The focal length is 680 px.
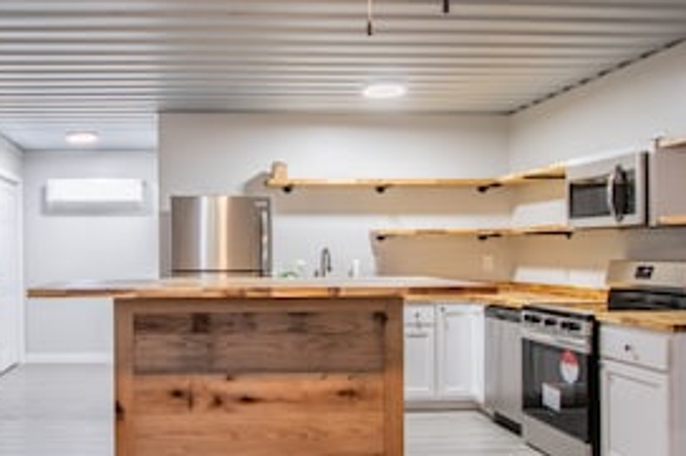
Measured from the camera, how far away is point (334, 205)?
6017 mm

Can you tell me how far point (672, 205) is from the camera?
13.4 feet

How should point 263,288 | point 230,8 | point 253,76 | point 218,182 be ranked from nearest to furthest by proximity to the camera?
point 263,288
point 230,8
point 253,76
point 218,182

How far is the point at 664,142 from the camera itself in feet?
13.3

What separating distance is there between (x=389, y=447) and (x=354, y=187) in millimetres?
3208

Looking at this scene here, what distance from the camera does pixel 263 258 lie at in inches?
225

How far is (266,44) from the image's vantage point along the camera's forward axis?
4.01 meters

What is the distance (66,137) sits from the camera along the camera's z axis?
6614mm

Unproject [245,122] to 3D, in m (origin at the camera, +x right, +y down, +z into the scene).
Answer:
(-0.87, -0.91, 5.84)

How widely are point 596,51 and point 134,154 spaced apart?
16.1ft

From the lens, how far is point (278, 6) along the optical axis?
3.46 meters

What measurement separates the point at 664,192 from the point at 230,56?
8.29ft

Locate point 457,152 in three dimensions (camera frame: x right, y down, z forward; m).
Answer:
(0.92, -0.65, 6.32)

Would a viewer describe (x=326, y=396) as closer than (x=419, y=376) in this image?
Yes

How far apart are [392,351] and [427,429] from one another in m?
1.97

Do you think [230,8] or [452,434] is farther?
[452,434]

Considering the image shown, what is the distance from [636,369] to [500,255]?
2712 millimetres

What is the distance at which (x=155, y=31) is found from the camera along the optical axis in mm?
3630

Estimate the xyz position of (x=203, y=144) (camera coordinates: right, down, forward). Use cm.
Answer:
(-123, -71, 574)

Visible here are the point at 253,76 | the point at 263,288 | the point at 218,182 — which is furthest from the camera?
the point at 218,182

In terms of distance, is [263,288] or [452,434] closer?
[263,288]

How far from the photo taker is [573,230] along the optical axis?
5.06 meters

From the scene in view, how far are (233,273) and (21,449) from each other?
86.6 inches
